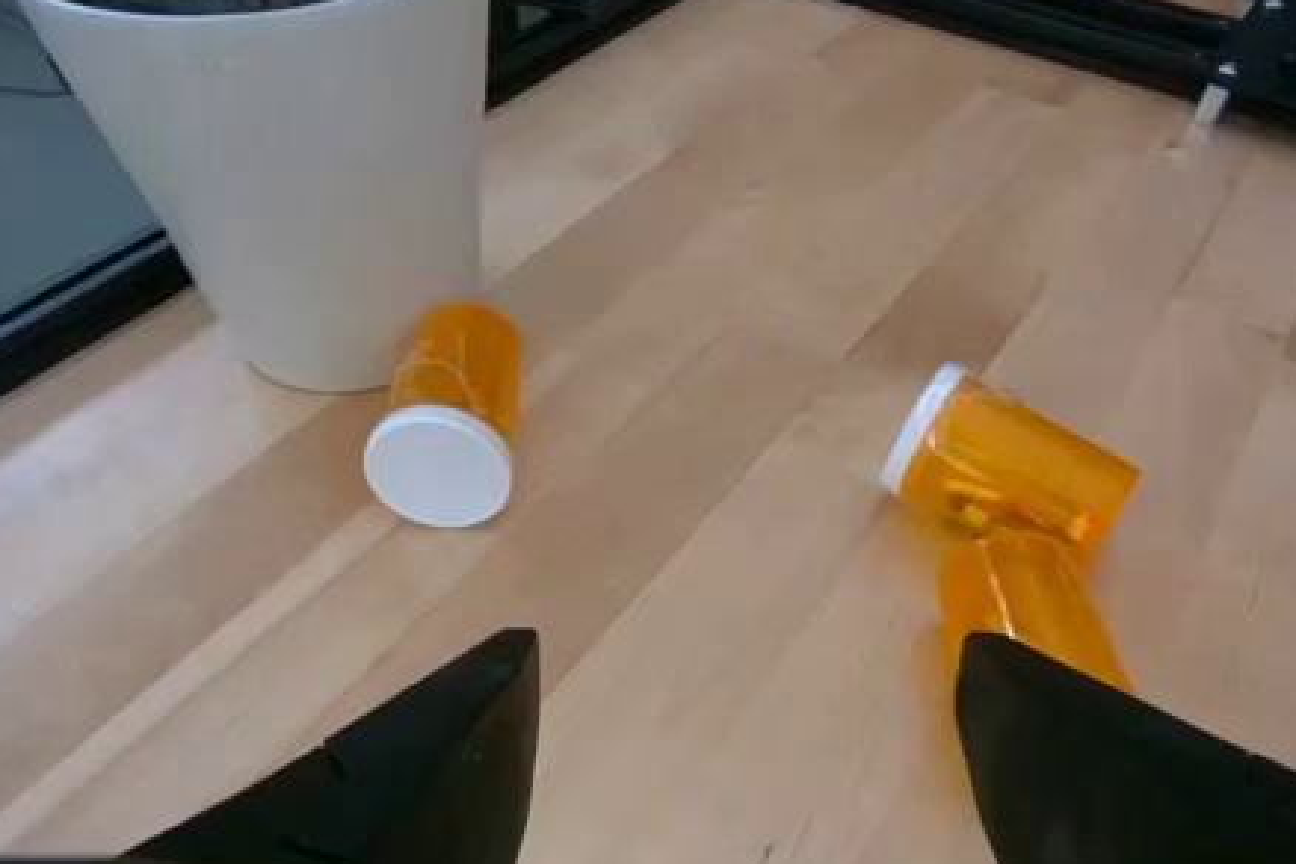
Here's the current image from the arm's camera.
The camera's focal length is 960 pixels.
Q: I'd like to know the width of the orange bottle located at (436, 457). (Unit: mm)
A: Approximately 40 millimetres.
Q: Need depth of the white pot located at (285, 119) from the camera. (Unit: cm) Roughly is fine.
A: That's 26 centimetres.
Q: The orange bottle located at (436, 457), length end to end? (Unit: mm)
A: Around 76 millimetres, longest side.
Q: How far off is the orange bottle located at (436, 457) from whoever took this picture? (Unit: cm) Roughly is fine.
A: Around 29 centimetres.
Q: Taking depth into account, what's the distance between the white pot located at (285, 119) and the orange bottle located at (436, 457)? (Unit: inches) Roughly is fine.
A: Approximately 4 inches.
